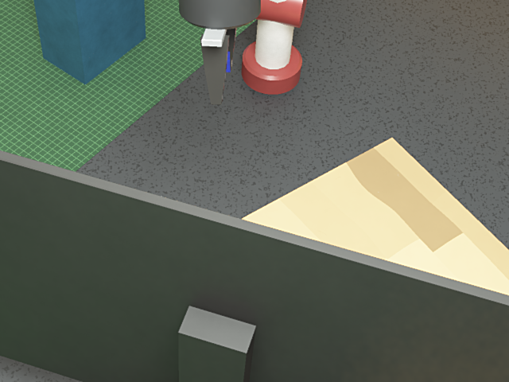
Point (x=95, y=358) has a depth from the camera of 84.4 cm.
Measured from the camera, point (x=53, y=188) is 65.0 cm away.
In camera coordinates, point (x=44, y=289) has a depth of 77.1 cm.
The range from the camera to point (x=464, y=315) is 61.7 cm.
